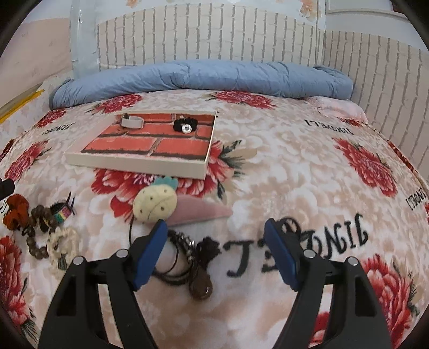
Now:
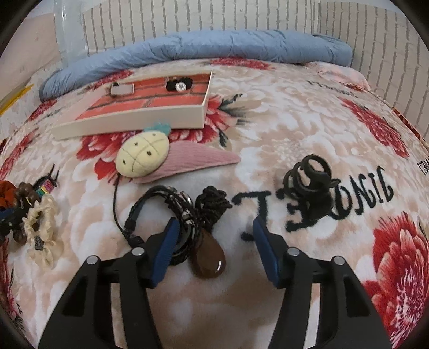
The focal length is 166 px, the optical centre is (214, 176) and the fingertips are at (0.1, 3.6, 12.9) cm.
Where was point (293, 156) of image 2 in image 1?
[277, 209]
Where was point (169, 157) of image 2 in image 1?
[176, 211]
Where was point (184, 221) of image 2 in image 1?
[187, 256]
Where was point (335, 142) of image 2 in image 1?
[318, 193]
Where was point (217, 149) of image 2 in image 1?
[215, 203]
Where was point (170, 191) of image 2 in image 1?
[178, 235]
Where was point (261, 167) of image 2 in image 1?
[248, 219]
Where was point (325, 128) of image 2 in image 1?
[312, 178]
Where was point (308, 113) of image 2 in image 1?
[298, 163]
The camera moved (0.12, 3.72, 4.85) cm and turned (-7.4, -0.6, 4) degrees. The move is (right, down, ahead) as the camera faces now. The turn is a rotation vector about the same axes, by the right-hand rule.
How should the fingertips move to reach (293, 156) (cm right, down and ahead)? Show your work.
In image 1: (277, 209)
Lens distortion: too large to triangulate
Estimated depth ≈ 18.7 cm
Right of the camera ≈ 9.7 cm
Down from the camera ≈ -2.5 cm
From the fingertips = (right, down, depth) - fingertips = (9.7, -2.5, 18.7) - (0.1, 3.6, 12.9) = (9.6, -6.1, 5.8) cm
Would the fingertips close on that exact spot? no
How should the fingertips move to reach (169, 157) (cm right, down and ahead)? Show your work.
In image 1: (176, 211)
Lens distortion: small
With the camera's turn undone = (176, 211) rotated by (7.4, 0.6, -4) degrees = (180, 191)
Parallax in y = 191 - 157 = 34 px
Pixels from centre = 191 - 176 = 15 px
Depth = (focal length · move down - pixels from centre · move ahead) / parallax = (166 · 3.72 - 15 · 4.85) / 34 = (617.52 - 72.75) / 34 = 544.77 / 34 = 16.0 cm
Right of the camera ≈ -4.5 cm
Down from the camera ≈ -1.8 cm
From the fingertips = (right, down, depth) - fingertips = (-4.5, -1.8, 16.0) - (0.1, 3.6, 12.9) = (-4.6, -5.4, 3.1) cm
Would the fingertips close on that exact spot? no
